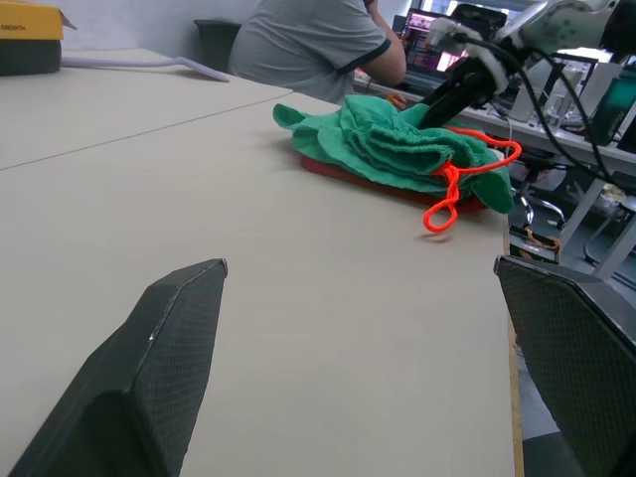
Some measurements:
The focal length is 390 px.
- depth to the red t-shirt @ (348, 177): 0.402 m.
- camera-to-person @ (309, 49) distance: 0.999 m.
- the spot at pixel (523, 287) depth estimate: 0.089 m.
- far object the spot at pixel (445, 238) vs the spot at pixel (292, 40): The spot at pixel (292, 40).
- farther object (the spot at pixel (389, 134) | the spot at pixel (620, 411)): The spot at pixel (389, 134).
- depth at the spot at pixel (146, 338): 0.061 m.
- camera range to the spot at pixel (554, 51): 0.460 m.
